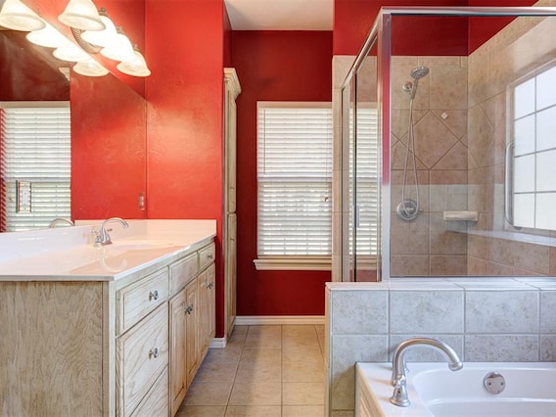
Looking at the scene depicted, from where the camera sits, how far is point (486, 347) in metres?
1.32

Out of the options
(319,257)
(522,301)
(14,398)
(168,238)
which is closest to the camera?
(14,398)

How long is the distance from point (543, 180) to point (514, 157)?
290 millimetres

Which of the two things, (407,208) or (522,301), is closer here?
(522,301)

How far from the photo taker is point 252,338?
2.81 metres

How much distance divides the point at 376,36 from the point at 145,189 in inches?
76.1

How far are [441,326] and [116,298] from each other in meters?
1.21

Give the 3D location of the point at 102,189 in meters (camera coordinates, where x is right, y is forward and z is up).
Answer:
(-1.09, 2.12, 0.12)

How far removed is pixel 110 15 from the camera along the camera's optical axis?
85.8 inches

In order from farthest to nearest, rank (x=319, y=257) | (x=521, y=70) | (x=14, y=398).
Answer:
1. (x=319, y=257)
2. (x=521, y=70)
3. (x=14, y=398)

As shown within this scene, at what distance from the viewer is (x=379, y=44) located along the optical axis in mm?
1542

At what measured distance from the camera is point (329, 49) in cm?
314

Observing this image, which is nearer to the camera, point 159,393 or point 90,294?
point 90,294

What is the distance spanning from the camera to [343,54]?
2.60m

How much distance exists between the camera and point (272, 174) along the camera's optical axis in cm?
314

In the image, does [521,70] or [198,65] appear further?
[198,65]

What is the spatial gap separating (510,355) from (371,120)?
122cm

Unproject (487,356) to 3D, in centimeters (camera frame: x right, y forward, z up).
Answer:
(83, 132, -59)

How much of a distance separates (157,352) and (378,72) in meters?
1.58

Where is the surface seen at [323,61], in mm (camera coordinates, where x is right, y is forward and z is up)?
(422, 3121, 1362)

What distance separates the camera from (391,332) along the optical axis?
1.33m

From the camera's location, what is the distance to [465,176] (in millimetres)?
2294

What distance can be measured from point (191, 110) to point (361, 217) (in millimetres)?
1540
